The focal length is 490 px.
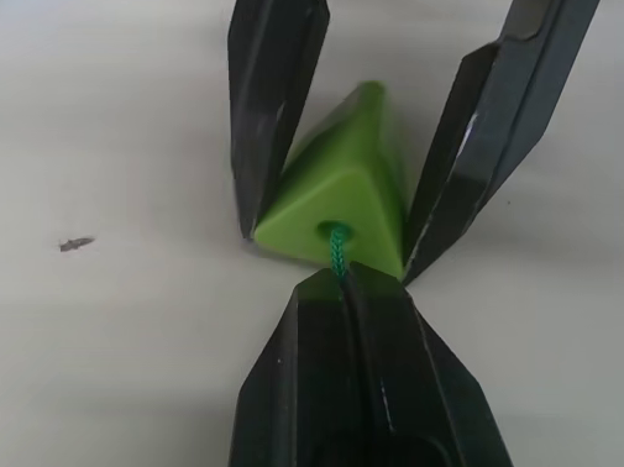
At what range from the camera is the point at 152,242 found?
0.354ft

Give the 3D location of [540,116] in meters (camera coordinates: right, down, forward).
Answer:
(0.040, -0.021, 0.087)

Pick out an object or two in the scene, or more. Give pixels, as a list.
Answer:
- lace (335, 245)

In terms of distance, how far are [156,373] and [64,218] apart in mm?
44

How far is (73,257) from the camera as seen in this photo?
105 millimetres

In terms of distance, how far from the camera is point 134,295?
0.10 metres

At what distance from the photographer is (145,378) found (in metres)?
0.09

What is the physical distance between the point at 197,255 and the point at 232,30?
0.05 metres

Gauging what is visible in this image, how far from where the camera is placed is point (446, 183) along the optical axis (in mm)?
88

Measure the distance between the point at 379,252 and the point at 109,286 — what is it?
57mm

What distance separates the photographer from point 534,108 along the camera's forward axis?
8.6cm

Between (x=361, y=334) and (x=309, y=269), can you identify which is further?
(x=309, y=269)

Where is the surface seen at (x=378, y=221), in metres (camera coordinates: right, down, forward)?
(0.013, -0.002, 0.093)

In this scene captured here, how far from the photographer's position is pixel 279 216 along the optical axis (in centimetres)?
9.7

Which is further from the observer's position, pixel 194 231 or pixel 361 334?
pixel 194 231

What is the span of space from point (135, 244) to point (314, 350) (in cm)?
5.9

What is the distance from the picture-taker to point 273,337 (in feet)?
0.26
